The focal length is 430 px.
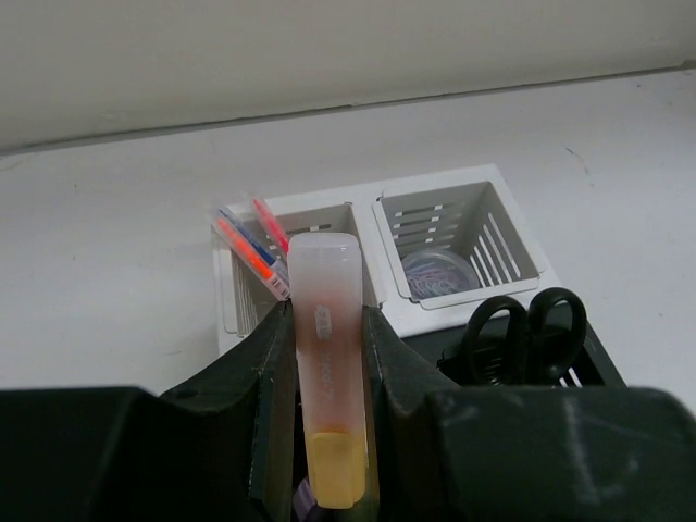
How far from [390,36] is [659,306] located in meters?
0.385

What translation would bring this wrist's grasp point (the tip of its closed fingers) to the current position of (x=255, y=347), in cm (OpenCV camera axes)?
(-1.7, 0.3, -4.7)

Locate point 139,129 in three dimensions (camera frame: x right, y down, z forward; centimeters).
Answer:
(-25.3, -16.4, 50.6)

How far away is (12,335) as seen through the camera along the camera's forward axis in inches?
13.76

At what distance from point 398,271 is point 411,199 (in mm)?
59

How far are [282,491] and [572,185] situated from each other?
453mm

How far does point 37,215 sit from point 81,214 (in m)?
0.043

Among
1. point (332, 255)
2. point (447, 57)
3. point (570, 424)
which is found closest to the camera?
point (570, 424)

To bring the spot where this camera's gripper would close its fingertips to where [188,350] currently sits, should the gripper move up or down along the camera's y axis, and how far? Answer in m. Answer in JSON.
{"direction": "down", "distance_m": 0.052}

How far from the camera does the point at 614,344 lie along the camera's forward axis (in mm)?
351

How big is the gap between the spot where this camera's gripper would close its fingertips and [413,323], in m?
0.080

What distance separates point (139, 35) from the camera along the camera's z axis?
0.422 metres

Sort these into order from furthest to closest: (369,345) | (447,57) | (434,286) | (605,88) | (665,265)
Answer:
(605,88)
(447,57)
(665,265)
(434,286)
(369,345)

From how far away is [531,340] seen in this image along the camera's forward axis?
20.2cm

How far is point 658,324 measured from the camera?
0.362 metres

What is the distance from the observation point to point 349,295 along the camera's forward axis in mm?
137

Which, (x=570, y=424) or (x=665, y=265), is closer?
(x=570, y=424)

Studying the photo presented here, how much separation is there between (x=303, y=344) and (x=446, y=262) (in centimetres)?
18.7

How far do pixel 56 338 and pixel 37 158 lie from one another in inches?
9.28

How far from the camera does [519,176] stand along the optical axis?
1.496ft

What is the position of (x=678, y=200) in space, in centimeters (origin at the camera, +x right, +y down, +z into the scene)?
(34.3, -7.0, 44.1)

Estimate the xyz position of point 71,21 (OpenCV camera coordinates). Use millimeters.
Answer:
(-266, -233, 400)

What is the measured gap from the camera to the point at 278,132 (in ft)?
1.605

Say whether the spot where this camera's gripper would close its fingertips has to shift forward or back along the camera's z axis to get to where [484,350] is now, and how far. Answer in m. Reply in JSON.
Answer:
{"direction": "forward", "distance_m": 0.056}

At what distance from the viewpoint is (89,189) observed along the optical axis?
439 millimetres

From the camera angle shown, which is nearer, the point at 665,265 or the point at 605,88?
the point at 665,265
